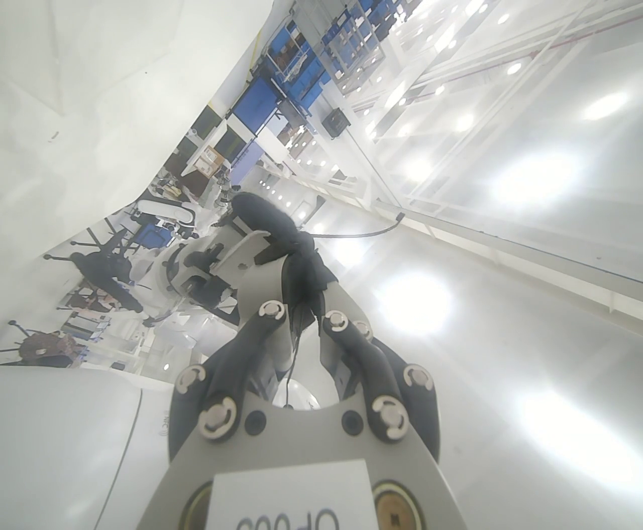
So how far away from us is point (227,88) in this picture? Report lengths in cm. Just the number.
400.6
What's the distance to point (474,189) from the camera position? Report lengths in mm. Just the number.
3907
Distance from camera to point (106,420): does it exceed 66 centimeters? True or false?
false
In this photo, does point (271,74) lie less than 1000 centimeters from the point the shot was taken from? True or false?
true
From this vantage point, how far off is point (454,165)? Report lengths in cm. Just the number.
438.9
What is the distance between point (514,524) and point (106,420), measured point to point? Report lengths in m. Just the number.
3.827
